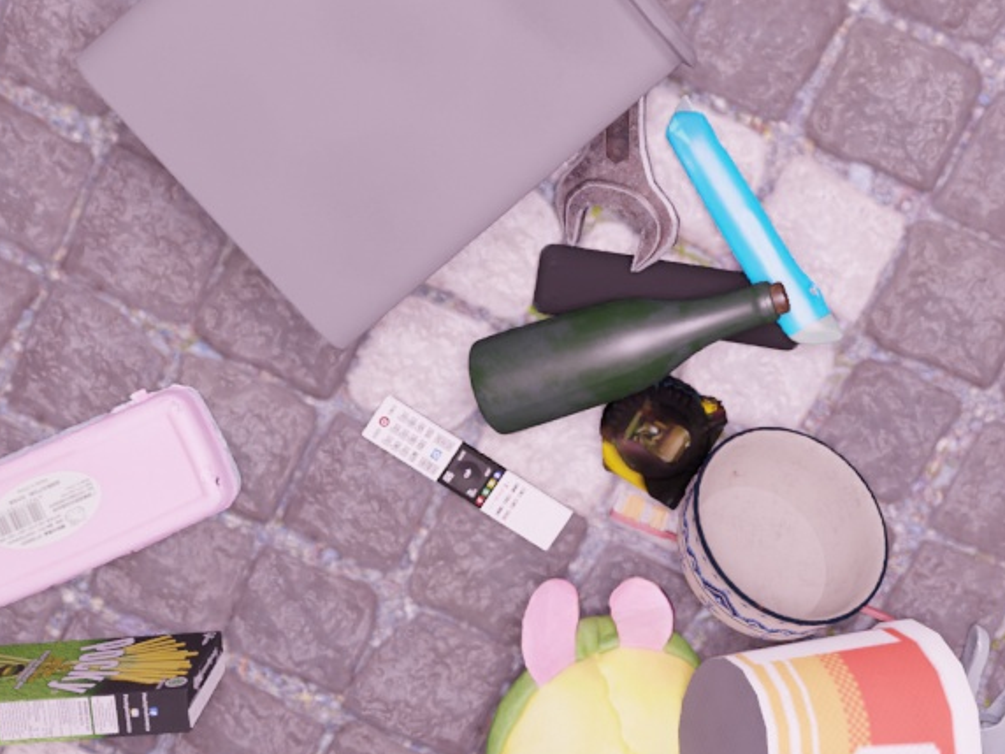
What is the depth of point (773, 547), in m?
0.855
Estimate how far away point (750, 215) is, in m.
0.874
